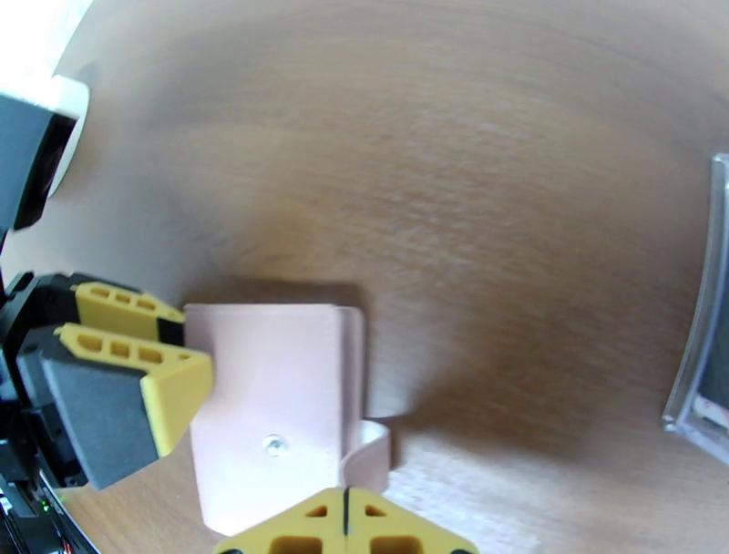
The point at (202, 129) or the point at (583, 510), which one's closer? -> The point at (583, 510) is nearer the lens.
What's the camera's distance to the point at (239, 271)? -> Looks like 15.7cm.
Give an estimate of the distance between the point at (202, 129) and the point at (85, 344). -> Around 12.1cm, point to point.
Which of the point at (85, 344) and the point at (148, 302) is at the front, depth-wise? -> The point at (85, 344) is in front.
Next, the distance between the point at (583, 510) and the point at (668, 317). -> They're about 7.6cm apart.
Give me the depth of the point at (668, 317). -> I'd say 9.7cm.
